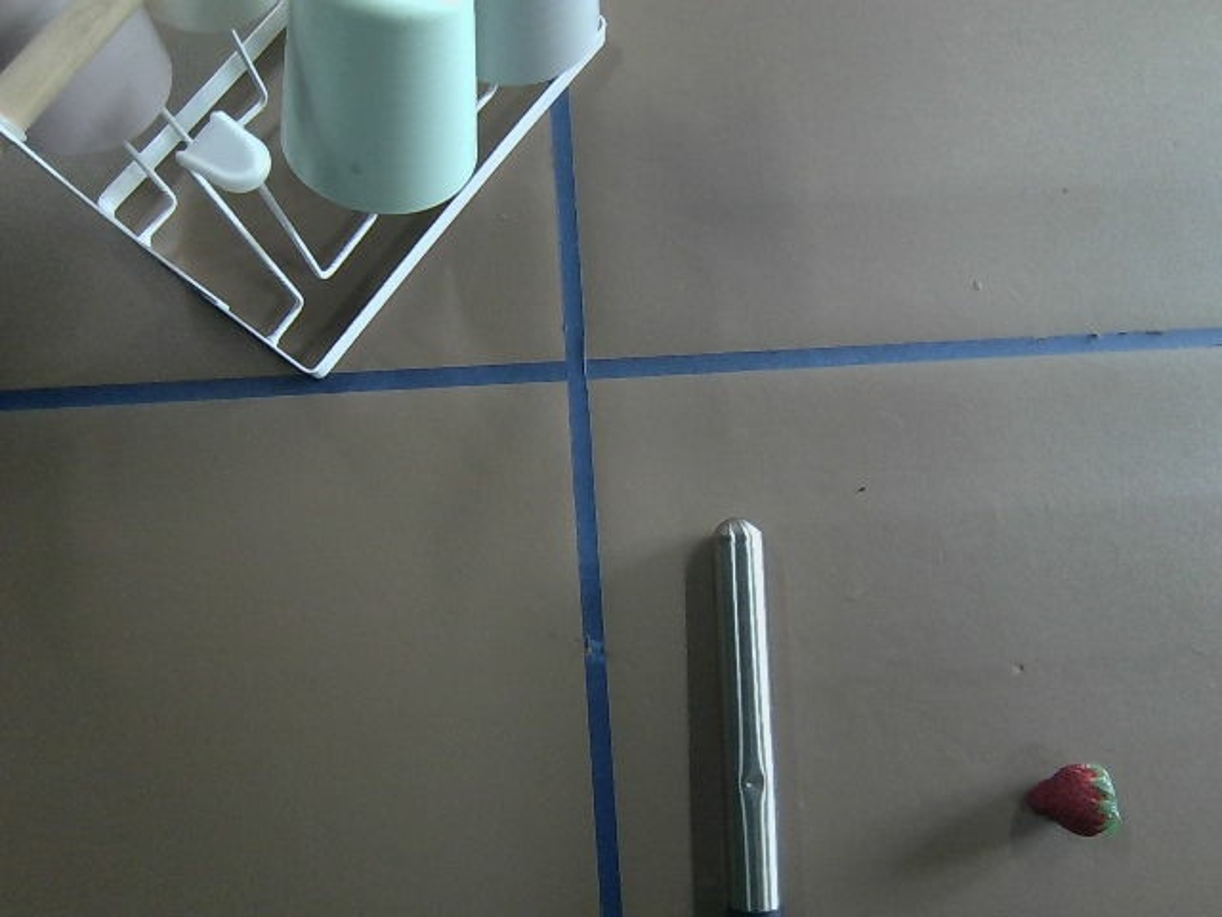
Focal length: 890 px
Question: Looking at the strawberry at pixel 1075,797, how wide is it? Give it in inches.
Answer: Maybe 1.4 in.

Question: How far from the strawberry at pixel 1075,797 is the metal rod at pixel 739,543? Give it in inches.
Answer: I get 7.5 in.

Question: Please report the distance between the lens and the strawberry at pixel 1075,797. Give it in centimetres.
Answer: Roughly 40.1 cm.

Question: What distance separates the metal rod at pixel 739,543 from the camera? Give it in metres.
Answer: Looks like 0.410 m.

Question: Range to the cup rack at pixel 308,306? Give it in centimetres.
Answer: Maybe 42.3 cm.

